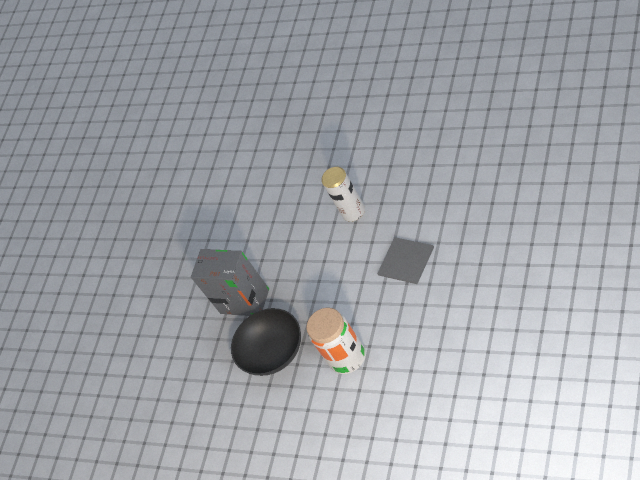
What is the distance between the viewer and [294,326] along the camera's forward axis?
2637mm

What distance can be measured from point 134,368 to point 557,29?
1.171 metres

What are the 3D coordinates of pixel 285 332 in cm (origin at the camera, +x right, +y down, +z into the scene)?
(-7.0, 18.8, 265.9)

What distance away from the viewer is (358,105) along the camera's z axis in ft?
9.638

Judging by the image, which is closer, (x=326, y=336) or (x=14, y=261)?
(x=326, y=336)

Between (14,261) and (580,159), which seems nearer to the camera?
(580,159)

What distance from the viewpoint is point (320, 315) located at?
2488 millimetres

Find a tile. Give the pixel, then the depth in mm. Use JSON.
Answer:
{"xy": [405, 260], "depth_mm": 2653}

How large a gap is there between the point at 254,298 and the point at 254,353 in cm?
11.3

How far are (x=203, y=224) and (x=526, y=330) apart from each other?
31.68 inches

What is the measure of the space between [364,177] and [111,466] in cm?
80.6

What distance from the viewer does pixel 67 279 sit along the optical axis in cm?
295.6

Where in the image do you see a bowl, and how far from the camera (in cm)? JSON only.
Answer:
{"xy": [266, 342], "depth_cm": 266.6}

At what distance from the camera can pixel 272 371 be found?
2572 millimetres

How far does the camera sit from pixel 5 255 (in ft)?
10.059

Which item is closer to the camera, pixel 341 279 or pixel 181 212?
pixel 341 279

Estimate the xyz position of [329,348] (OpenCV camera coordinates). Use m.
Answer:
(0.018, 0.205, 2.475)

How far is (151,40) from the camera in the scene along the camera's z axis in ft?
10.830

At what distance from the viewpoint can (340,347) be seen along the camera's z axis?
8.142 feet
